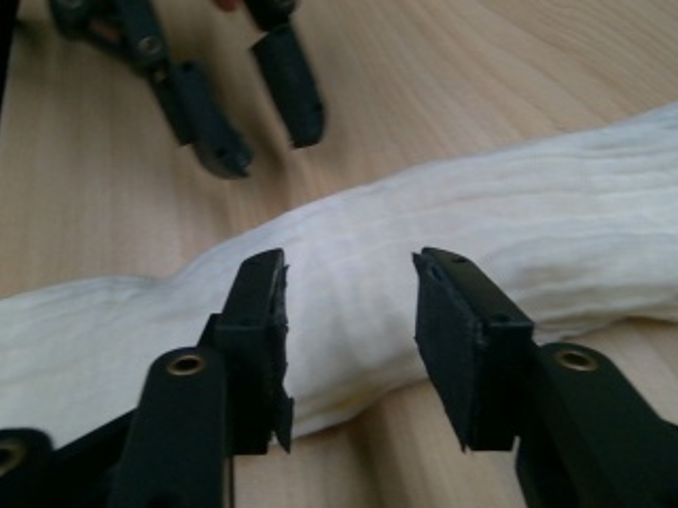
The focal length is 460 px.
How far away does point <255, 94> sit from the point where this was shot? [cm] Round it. Estimated at 21 cm.
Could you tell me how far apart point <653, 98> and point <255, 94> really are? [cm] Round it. It comes to 16 cm.
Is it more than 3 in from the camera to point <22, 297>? Yep
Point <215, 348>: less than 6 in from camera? Yep
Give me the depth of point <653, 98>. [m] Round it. Roughly 0.19 m.
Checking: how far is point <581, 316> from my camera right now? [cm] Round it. It's 14 cm away.
